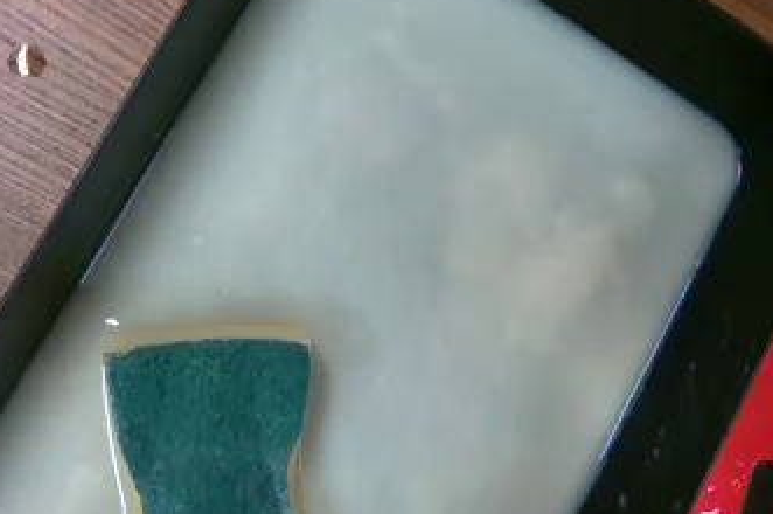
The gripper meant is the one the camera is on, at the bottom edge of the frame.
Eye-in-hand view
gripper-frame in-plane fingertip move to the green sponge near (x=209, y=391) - left: 0.04 meters and down: 0.05 meters
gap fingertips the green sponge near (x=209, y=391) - 0.11 meters
